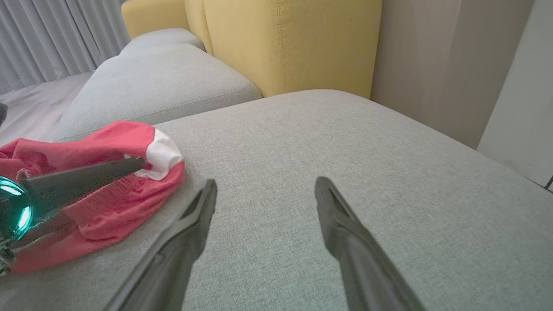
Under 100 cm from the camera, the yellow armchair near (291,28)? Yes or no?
Yes

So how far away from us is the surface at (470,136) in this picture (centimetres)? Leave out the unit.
69.8

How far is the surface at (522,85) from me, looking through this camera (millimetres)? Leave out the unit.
597

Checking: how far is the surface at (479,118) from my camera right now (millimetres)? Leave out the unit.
672

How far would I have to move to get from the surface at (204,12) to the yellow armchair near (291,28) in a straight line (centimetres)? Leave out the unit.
115.6

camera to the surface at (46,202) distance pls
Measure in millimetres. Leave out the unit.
146

